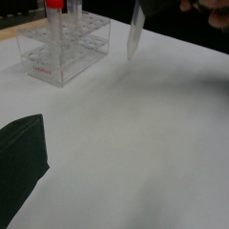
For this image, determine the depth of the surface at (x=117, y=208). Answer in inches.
7.8
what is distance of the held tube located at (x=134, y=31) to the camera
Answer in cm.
28.0
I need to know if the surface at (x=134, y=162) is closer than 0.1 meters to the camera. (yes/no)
No.
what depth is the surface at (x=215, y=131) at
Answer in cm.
29.0
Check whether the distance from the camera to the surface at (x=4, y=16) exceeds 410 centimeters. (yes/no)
No.
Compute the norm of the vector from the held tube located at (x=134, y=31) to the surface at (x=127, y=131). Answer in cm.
13.5
